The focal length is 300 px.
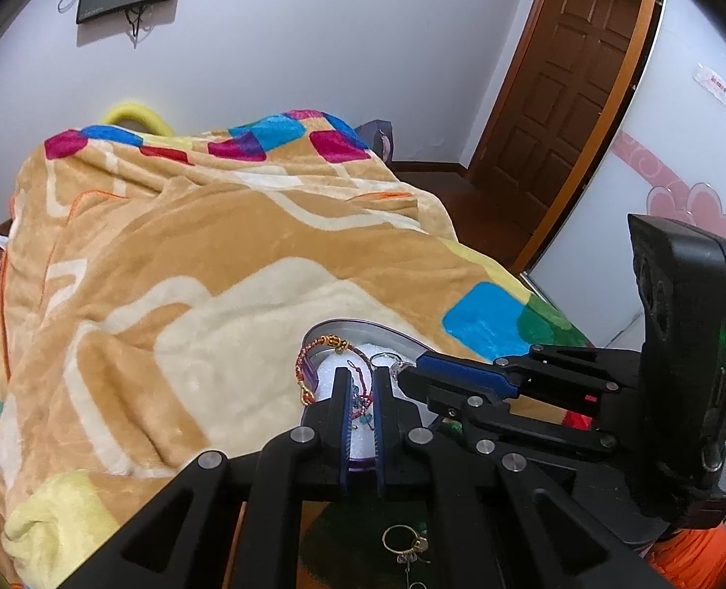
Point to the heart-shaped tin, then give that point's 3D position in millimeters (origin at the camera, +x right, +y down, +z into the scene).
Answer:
(365, 328), at (2, 23, 203)

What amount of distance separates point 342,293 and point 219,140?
1.827 feet

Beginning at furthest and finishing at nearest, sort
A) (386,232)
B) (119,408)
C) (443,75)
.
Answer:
(443,75) → (386,232) → (119,408)

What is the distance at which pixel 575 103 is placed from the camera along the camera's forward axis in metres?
1.128

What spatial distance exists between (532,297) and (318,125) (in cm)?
55.8

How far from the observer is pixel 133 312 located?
185 mm

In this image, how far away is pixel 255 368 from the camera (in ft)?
0.628

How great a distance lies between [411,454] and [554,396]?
10.2 cm

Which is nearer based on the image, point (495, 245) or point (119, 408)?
point (119, 408)

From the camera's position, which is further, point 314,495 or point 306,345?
point 306,345

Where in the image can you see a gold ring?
(405, 542)

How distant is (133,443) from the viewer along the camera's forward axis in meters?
0.123

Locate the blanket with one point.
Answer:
(193,259)

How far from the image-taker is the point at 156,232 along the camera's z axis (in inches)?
8.67

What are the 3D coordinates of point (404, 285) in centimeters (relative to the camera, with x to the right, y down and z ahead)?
(3.7, -0.8, 26.9)

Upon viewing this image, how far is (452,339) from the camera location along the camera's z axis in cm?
23.9

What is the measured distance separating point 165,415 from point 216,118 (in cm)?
130.9

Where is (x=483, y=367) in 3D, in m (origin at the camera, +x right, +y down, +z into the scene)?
(0.061, 0.037, 0.142)

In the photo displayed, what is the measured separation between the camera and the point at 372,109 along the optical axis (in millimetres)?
1389

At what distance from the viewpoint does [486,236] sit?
158.6cm
